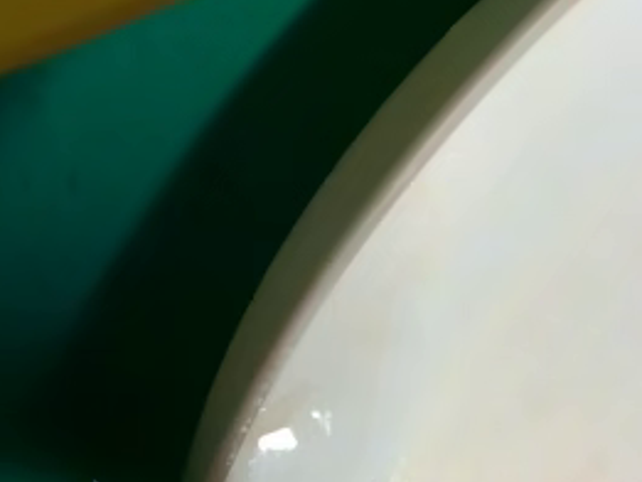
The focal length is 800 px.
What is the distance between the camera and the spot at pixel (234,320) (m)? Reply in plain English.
The camera sees the spot at pixel (234,320) at a depth of 0.099 meters.
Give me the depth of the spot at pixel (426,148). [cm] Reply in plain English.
The camera sees the spot at pixel (426,148) at a depth of 9.4 centimeters.
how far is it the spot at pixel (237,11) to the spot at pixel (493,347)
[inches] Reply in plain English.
The real-world distance between the spot at pixel (237,11) and the spot at pixel (493,347) is approximately 2.3 inches.
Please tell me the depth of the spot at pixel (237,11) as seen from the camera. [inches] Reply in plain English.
The spot at pixel (237,11) sits 3.2 inches from the camera.
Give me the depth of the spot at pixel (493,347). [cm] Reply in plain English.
In this image, the depth of the spot at pixel (493,347) is roughly 11.5 centimeters.
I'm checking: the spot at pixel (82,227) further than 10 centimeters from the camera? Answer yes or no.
No
